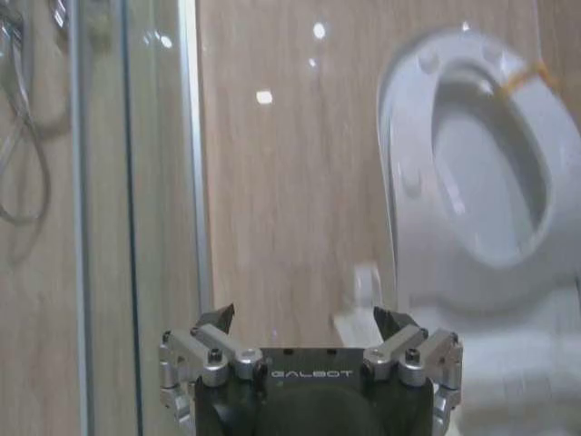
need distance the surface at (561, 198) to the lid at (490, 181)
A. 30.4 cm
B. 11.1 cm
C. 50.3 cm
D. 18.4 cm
B
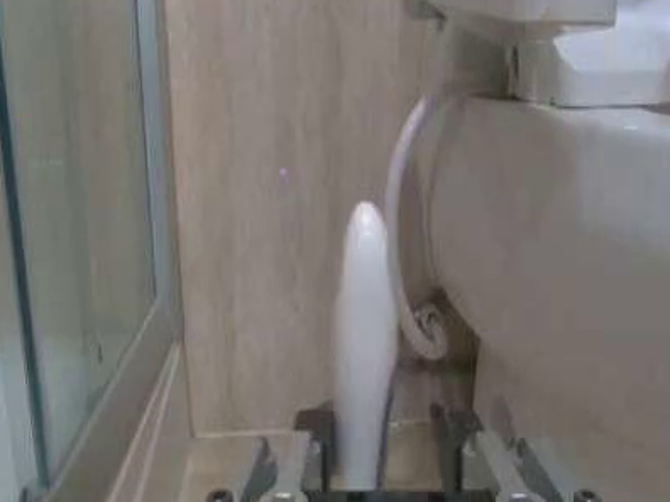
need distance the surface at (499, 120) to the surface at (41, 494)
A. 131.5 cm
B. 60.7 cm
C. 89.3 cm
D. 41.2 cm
D
